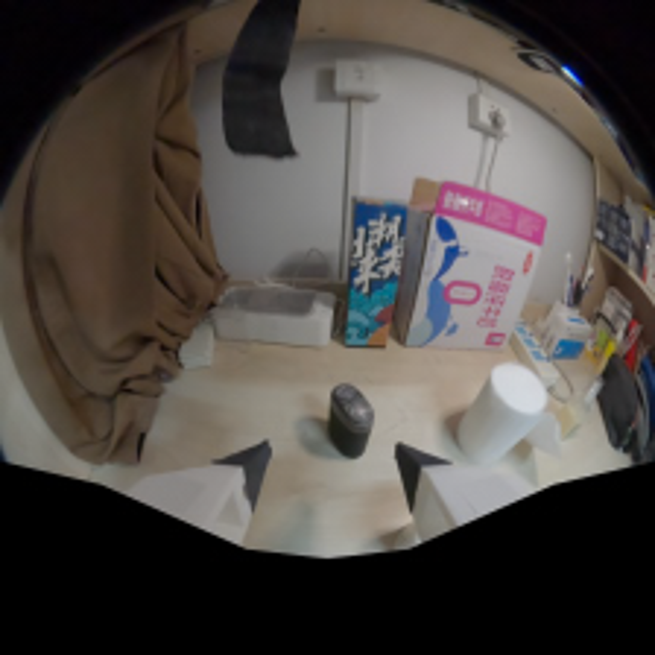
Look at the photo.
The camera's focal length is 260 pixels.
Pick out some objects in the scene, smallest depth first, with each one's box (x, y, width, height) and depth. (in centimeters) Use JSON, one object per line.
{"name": "white cylindrical container", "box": [456, 363, 91, 102], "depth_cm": 19.7}
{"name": "blue box", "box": [345, 199, 61, 149], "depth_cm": 34.0}
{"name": "pink and white box", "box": [398, 181, 149, 167], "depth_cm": 35.2}
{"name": "white rectangular box", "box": [211, 289, 125, 59], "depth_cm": 39.2}

